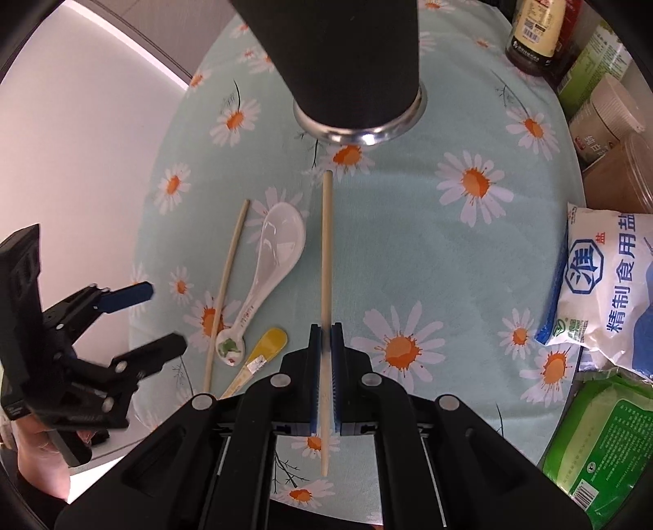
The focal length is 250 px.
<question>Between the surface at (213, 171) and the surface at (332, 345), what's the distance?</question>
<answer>206 millimeters</answer>
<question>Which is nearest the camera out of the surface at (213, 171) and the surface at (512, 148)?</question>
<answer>The surface at (512, 148)</answer>
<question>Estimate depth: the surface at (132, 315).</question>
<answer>240 millimeters</answer>
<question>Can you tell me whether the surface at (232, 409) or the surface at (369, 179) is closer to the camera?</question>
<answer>The surface at (232, 409)</answer>
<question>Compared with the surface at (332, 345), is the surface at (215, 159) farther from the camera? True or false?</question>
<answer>True</answer>
